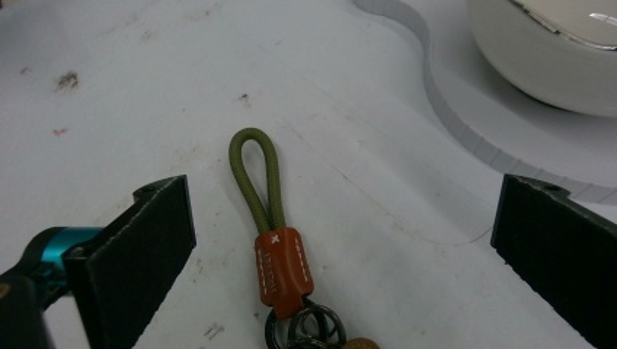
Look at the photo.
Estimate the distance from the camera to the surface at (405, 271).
14.8 cm
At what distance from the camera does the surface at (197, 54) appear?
25.0 cm
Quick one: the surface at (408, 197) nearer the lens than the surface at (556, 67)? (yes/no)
no
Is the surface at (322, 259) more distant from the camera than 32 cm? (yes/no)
no
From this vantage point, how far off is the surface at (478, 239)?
15.1 cm
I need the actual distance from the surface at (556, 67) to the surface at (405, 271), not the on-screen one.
10.6 cm
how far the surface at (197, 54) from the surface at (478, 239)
23.3 cm
